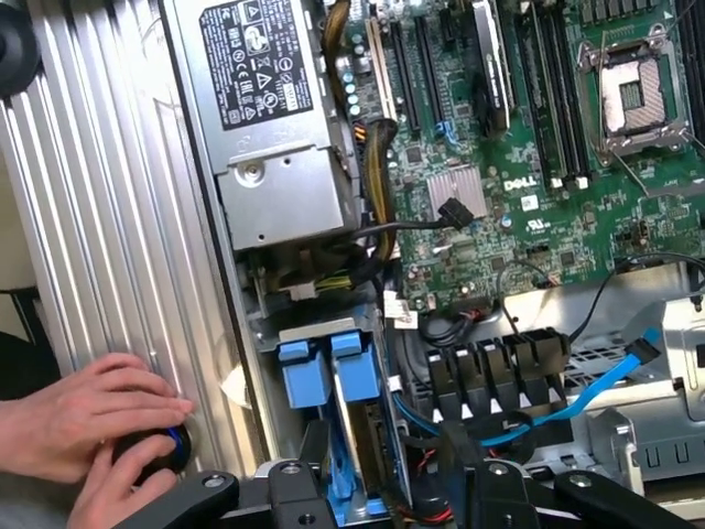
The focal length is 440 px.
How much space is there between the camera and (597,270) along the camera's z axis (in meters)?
0.372

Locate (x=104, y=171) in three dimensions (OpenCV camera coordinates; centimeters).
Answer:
(-24.2, -9.6, 42.0)

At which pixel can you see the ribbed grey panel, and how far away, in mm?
[100,219], 426 mm

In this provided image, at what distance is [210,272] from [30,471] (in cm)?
22.9

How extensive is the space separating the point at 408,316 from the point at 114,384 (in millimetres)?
272

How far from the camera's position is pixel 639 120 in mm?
355

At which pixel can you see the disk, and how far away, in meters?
(356, 374), 0.250 meters

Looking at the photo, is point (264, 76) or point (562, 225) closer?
point (264, 76)

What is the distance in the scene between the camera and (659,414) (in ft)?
0.974

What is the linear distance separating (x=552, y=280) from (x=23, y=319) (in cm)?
150.1

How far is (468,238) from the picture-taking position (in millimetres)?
376

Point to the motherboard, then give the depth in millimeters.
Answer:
(550, 189), 368 millimeters

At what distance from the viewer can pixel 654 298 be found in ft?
1.259

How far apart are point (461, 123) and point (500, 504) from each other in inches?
13.30

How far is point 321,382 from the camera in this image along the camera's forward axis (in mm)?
254

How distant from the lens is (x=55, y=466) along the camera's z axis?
377mm

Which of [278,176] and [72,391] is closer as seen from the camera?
[278,176]

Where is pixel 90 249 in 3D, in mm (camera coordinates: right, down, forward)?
(-260, -20, 428)

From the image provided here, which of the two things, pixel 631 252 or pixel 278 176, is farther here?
pixel 631 252

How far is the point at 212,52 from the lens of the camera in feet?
0.755
